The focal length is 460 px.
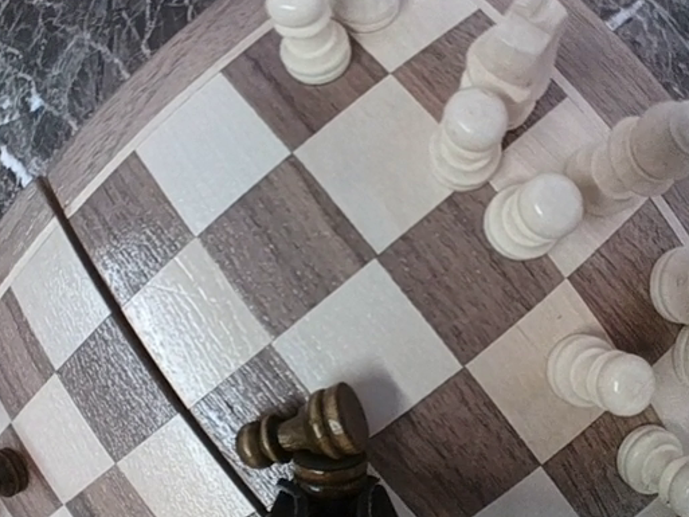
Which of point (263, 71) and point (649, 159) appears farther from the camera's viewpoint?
point (263, 71)

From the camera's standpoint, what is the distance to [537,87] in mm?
76

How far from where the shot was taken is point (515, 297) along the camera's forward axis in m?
0.10

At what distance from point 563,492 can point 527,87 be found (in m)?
0.09

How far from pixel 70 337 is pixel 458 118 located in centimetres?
10.9

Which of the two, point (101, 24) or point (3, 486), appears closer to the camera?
point (3, 486)

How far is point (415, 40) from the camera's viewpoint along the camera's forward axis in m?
0.10

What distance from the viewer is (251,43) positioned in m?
0.11

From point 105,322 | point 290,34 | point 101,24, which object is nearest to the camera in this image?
point 290,34

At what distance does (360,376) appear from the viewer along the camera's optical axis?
98 mm

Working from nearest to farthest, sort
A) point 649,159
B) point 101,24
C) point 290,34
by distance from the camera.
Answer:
point 649,159 → point 290,34 → point 101,24

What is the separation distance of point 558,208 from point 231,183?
71 mm

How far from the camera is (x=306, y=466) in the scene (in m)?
0.08

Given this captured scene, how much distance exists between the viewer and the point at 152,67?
0.360 feet

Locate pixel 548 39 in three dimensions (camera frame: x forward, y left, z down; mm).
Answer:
(62, -32, -34)

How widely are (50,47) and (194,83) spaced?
0.10m

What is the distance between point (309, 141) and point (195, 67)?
0.04 m

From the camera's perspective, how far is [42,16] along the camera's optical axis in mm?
149

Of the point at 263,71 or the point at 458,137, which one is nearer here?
the point at 458,137

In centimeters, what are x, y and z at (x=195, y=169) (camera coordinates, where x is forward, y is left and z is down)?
(10.6, 3.6, -2.1)

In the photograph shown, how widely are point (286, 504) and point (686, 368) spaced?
93 mm

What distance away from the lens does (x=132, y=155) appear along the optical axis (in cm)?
10.9

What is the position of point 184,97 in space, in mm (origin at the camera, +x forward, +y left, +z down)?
(108, 40, -41)
